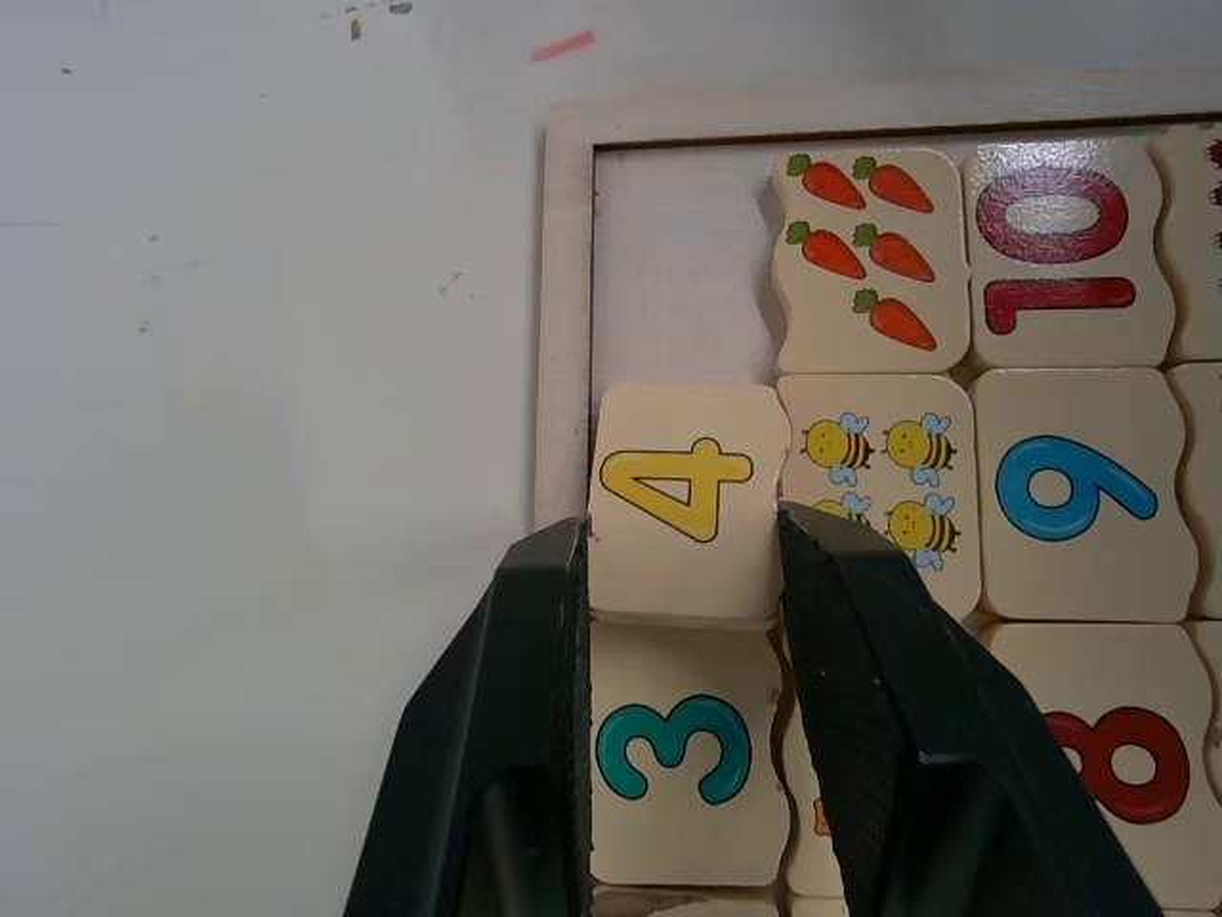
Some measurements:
Operator: please estimate depth for the light-wood number tile at column 690, row 457
Measure in inches.
Robot: 4.2
Operator: I'm curious how wide the bee picture tile at column 1083, row 533 is. Measure in inches.
Robot: 1.1
Operator: Teleop here, how wide is the light-wood number tile at column 690, row 457 so I can set the jaws in inches?
Robot: 1.0
Operator: How far away from the viewer does the rectangular light-wood puzzle board sit in inches?
Robot: 4.7
Operator: From this vantage point, how far off is the bee picture tile at column 1083, row 533 in inches?
Robot: 4.4
